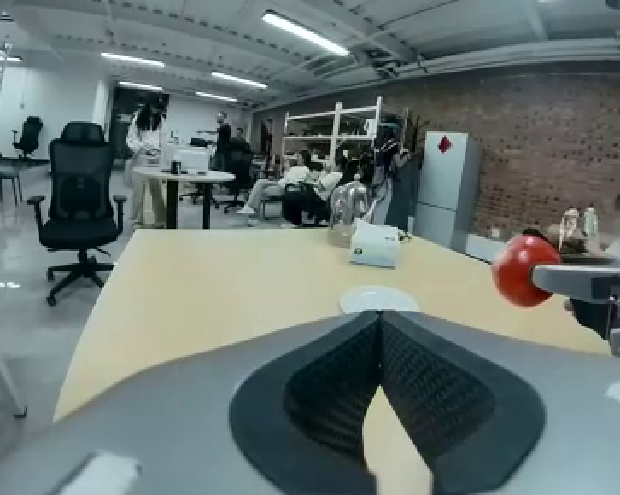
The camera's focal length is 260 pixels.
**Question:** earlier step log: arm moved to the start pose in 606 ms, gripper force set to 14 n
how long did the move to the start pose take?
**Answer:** the move to the start pose took 606 ms.

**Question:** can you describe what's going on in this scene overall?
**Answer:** it's an open office or workshop space with a brick wall, strip lights on the ceiling and a light wooden table up front. a gripper with dark textured fingers is at the bottom, and another gripper on the right is by a round red object. several people are standing or sitting in the background near a round table and some shelves.

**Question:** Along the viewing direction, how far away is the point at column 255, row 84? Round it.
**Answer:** Looking through the camera, the point at column 255, row 84 is about 4.5 meters away.

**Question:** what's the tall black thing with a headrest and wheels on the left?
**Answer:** an office chair

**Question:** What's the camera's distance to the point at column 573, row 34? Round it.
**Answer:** The distance between the lens and the point at column 573, row 34 is 1.2 meters.

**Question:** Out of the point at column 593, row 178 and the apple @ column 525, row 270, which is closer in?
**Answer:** Measured from the camera, the closer of the point at column 593, row 178 and the apple @ column 525, row 270 is the apple @ column 525, row 270.

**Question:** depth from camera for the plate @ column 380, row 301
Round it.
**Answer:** The z-distance from the camera to the plate @ column 380, row 301 is 0.5 meters.

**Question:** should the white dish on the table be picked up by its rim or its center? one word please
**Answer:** rim

